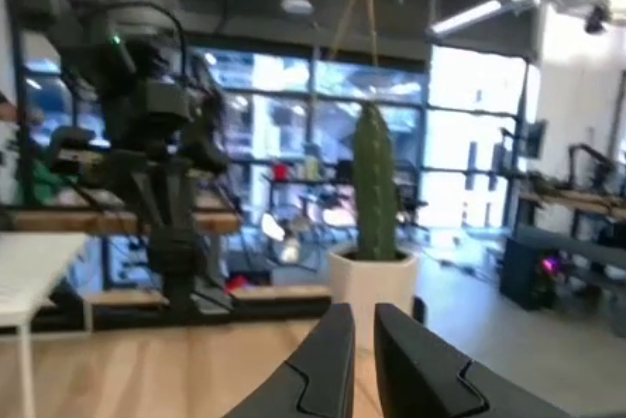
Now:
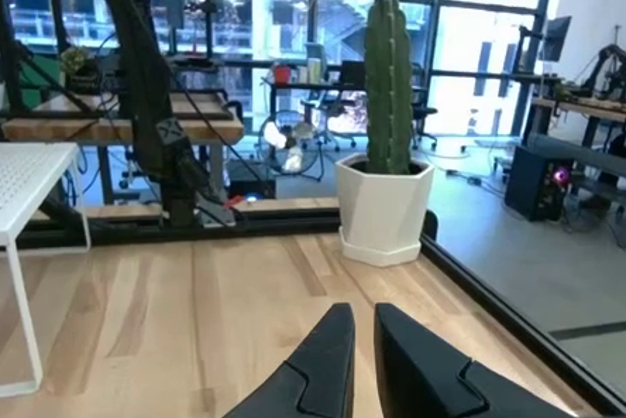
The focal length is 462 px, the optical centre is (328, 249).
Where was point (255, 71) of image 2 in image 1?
[255, 168]
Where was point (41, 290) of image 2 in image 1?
[40, 373]
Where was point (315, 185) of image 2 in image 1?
[311, 276]
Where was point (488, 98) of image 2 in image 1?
[478, 192]
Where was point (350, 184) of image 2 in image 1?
[340, 271]
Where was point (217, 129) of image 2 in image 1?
[217, 221]
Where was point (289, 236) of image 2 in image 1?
[283, 322]
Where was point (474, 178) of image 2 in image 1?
[468, 268]
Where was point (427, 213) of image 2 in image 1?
[415, 299]
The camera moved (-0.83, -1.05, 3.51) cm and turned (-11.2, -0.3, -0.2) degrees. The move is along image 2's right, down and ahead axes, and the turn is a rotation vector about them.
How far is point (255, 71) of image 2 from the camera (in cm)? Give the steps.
Same point in image 1: (255, 168)
Lens distortion: small
Corrected for the turn = (255, 168) rotated by (11.2, 0.3, 0.2) degrees = (254, 70)
Shift in x = 254 − 255 = -1 px, too small to triangulate
Depth by eye ≈ 421.7 cm
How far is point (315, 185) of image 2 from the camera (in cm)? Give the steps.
Same point in image 1: (311, 276)
Lens distortion: small
Corrected for the turn = (311, 276) rotated by (11.2, 0.3, 0.2) degrees = (313, 185)
Shift in x = 313 − 315 = -2 px, too small to triangulate
Depth by eye ≈ 392.4 cm
